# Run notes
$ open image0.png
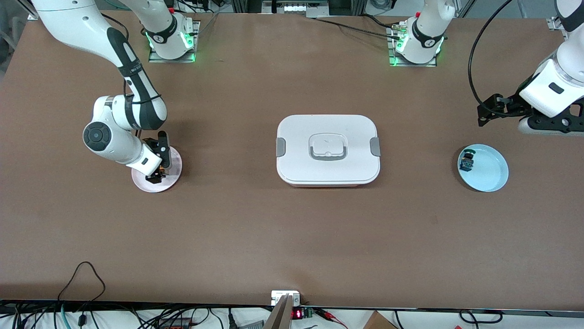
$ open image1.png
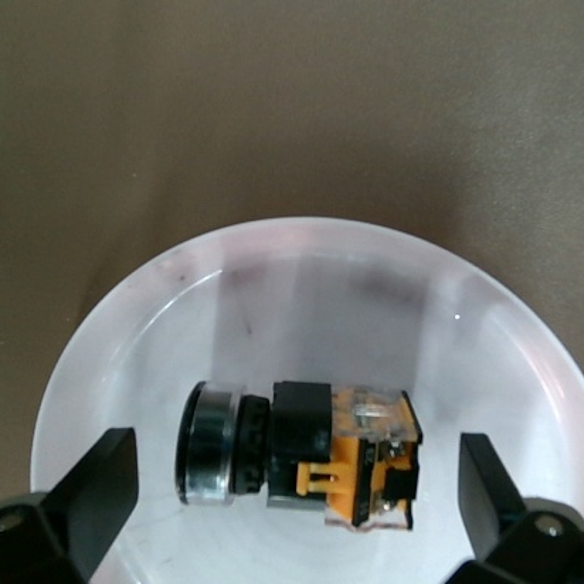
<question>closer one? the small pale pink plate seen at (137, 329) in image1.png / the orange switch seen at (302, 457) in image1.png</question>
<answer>The orange switch.</answer>
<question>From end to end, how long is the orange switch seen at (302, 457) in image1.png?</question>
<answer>6.6 cm.</answer>
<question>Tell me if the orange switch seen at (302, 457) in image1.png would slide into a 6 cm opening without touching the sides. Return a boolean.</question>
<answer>True</answer>
